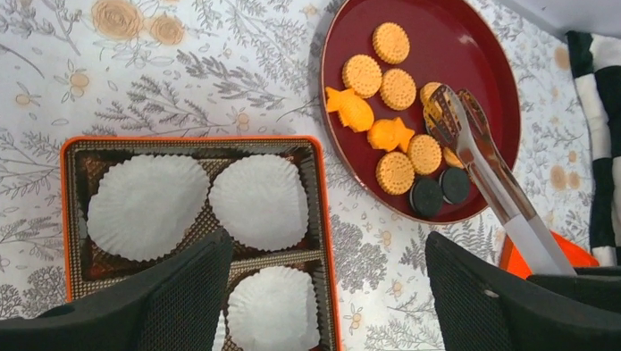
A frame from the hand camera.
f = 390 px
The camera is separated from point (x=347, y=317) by four hundred millimetres.
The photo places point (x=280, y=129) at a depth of three hundred ninety-eight millimetres.
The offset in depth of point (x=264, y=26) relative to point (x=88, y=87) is seventy-one millimetres.
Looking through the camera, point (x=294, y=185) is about three hundred eighty millimetres away.
